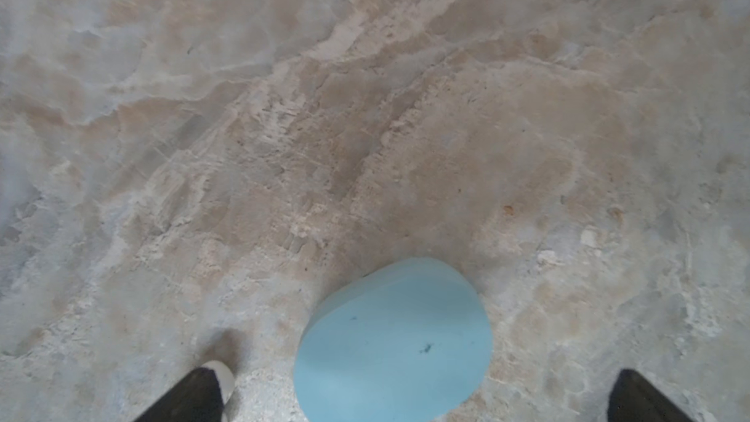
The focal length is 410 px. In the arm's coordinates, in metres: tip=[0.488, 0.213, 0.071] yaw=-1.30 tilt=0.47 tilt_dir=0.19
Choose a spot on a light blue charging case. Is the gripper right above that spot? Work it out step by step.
Light blue charging case: pixel (396, 345)
Where the gripper would land: (397, 348)
Gap right in the image ≈ 0.000 m
Gap up in the image ≈ 0.001 m
Image right, in the arm's axes = (cos(yaw), sin(yaw)) = (cos(-1.30), sin(-1.30)) = (0.267, -0.964)
Image up, in the arm's axes = (-sin(yaw), cos(yaw)) = (0.964, 0.267)
Move = gap right × image right + gap up × image up = 0.000 × (0.267, -0.964) + 0.001 × (0.964, 0.267) = (0.001, 0.000) m
Target = tip + move = (0.488, 0.213) + (0.001, 0.000) = (0.489, 0.213) m
Length of the move = √(0.001² + 0.000²) = 0.001 m
Lined up (within 0.02 m)? 0.001 < 0.02, so yes
